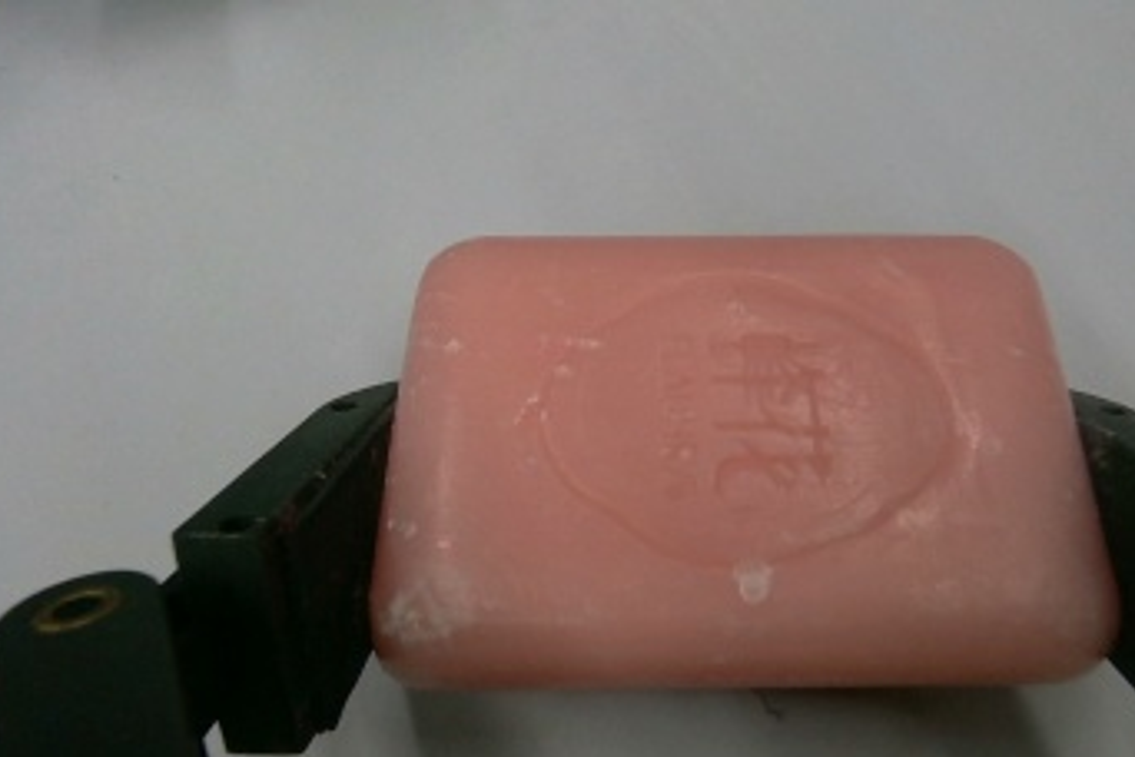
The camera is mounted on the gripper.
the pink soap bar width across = 5 cm
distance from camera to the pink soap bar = 7 cm
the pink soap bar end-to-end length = 7 cm
